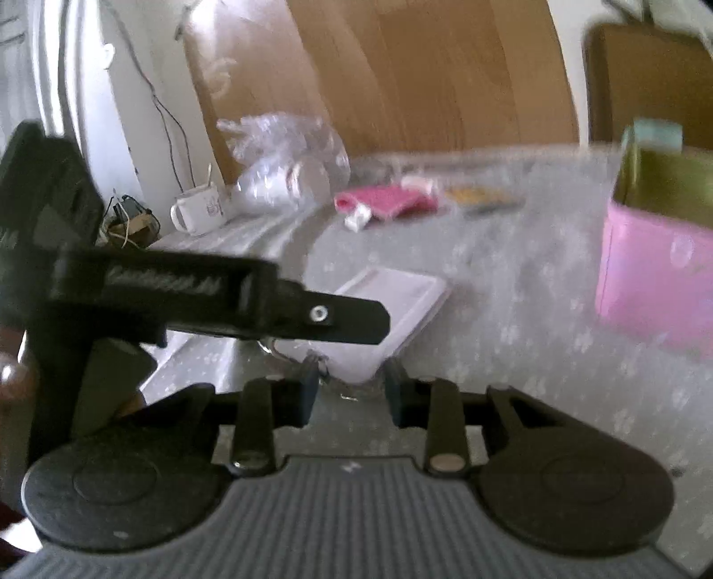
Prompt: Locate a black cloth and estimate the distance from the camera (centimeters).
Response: not in the image

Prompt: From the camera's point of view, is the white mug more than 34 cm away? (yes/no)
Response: yes

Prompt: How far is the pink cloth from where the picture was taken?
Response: 36.6 cm

